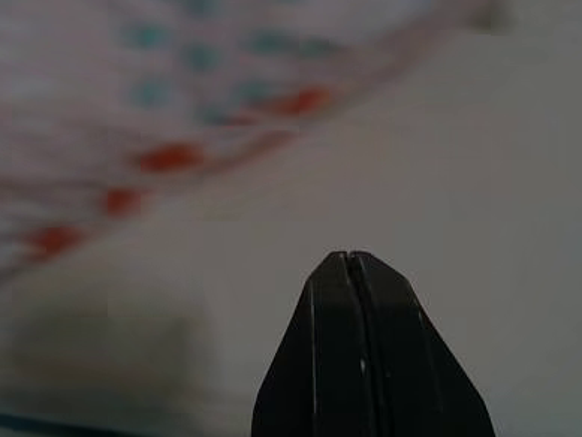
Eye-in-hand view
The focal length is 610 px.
Please report the distance between the lens and the spot at pixel x=92, y=183. 28.7 cm.
Along the viewing direction, how far away is the spot at pixel x=350, y=195? 35.1 cm.
Check which of the spot at pixel x=356, y=386 and the spot at pixel x=68, y=295 is farther from the camera. The spot at pixel x=68, y=295.
Could you estimate how far the spot at pixel x=235, y=101 is from the camera? 28.6 cm.
How far into the scene is the spot at pixel x=328, y=30, counting from the camera? 27.5 cm.
From where this photo was taken, how far away is the spot at pixel x=184, y=273? 32.2 cm.
how far the spot at pixel x=235, y=101 from the spot at pixel x=356, y=386 22.7 cm.
